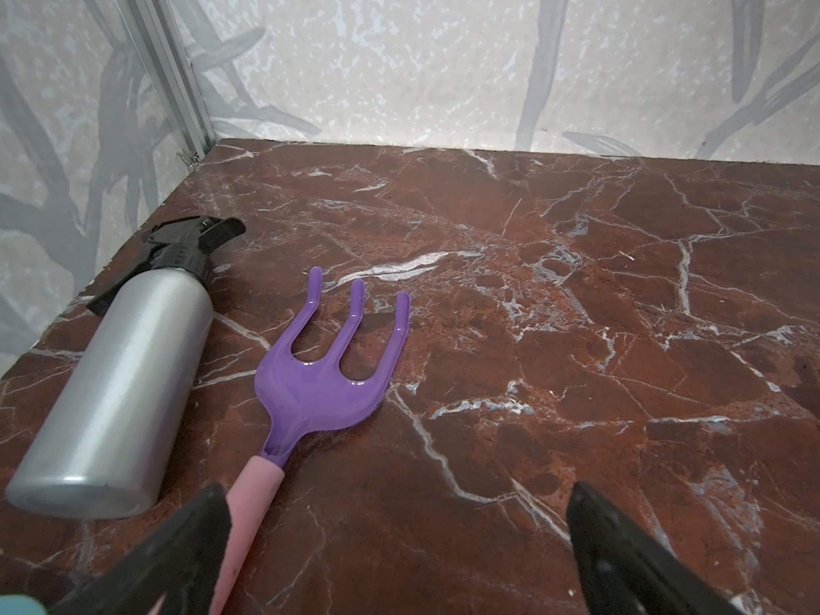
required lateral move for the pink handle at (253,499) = left
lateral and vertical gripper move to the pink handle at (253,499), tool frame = left: 6.0 cm, down: 4.5 cm
